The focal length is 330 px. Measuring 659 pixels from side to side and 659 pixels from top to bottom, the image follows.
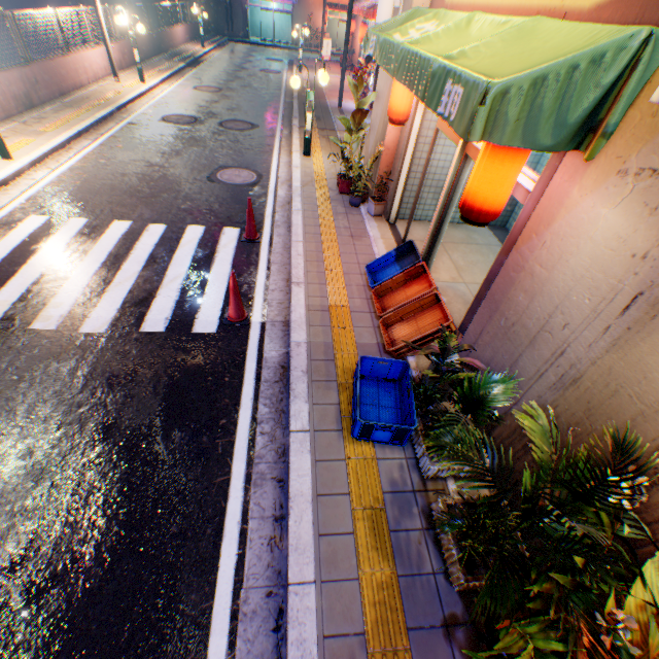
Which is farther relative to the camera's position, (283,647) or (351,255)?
(351,255)

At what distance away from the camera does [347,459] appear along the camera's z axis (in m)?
3.55

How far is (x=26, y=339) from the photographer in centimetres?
446

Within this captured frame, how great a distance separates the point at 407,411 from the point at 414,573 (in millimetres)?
1533

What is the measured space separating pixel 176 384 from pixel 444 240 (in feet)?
20.1

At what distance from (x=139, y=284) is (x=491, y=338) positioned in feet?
17.6

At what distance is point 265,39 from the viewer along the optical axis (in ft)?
115

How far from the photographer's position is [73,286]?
529 cm

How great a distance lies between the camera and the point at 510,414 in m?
3.31

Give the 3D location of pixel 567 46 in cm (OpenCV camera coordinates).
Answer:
(163, -193, 225)

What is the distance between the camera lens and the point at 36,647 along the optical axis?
248 centimetres

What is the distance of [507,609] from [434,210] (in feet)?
24.0

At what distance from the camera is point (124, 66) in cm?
1600

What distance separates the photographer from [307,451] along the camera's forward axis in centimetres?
357

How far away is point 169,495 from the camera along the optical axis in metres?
3.30

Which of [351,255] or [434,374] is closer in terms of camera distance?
[434,374]

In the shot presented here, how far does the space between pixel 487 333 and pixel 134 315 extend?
491 centimetres

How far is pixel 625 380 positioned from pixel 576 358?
0.40 meters

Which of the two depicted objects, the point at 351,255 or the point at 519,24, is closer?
the point at 519,24

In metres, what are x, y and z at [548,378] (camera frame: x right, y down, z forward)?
(1.89, 0.42, 2.84)

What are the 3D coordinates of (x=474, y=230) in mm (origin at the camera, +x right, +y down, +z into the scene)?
(3468, -2382, 7898)

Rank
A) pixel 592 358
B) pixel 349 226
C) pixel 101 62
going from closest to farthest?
1. pixel 592 358
2. pixel 349 226
3. pixel 101 62

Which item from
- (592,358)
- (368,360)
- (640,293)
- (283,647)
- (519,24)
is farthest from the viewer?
(368,360)
